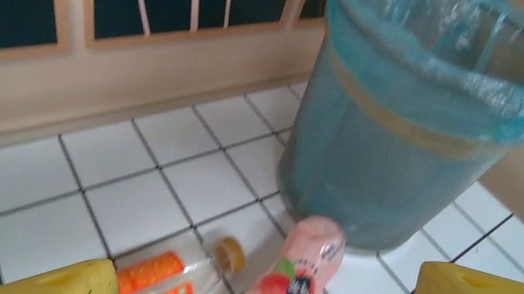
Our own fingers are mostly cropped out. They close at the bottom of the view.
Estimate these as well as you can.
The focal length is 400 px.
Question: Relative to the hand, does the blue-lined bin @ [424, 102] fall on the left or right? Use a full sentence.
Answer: To reach the blue-lined bin @ [424, 102], the hand has to go right.

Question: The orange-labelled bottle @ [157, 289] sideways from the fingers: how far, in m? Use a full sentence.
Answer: Centering the tool tip on the orange-labelled bottle @ [157, 289] calls for a sideways translation of 0.097 m to the left.

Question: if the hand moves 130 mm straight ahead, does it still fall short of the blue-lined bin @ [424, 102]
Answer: yes

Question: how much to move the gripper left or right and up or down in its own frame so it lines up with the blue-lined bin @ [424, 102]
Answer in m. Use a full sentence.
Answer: The sideways and vertical offset from the gripper's axis to the blue-lined bin @ [424, 102] is 0.129 m to the right and 0.046 m down.

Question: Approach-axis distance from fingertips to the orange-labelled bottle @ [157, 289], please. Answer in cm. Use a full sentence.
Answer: Looking down the gripper's axis, the fingertips are behind the orange-labelled bottle @ [157, 289] by 19.3 cm.

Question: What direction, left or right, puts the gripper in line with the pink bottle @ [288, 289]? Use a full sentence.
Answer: Measured against the claw, the pink bottle @ [288, 289] lies right.

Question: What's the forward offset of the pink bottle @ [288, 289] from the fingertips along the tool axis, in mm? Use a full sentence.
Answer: Moving straight along its axis, the tool tip reaches the level of the pink bottle @ [288, 289] after 212 mm.

